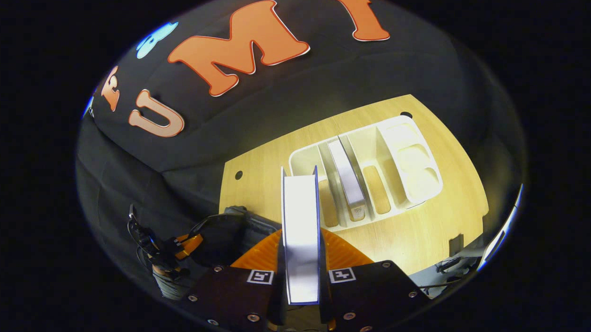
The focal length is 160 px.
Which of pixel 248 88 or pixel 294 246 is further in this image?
pixel 248 88

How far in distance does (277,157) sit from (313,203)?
0.569 metres

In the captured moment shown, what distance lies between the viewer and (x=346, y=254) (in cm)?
8.7

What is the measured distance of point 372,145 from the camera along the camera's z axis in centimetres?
39.6

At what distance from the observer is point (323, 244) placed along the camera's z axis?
4.21 inches

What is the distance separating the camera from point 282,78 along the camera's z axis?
0.425 metres

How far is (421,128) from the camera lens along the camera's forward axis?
42.1cm

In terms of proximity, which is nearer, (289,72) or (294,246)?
(294,246)

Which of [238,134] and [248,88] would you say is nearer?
[248,88]

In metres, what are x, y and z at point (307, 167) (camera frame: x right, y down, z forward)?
(0.036, 0.004, 0.457)

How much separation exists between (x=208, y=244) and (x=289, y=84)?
27.36 inches

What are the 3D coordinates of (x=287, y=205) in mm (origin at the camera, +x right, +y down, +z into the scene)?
(-7, 41, 134)

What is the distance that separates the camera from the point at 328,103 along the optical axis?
566 millimetres

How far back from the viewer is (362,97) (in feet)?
1.778

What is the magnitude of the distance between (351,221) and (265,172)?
43.9 cm

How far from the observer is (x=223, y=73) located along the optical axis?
0.349m

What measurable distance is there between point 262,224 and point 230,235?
0.442ft
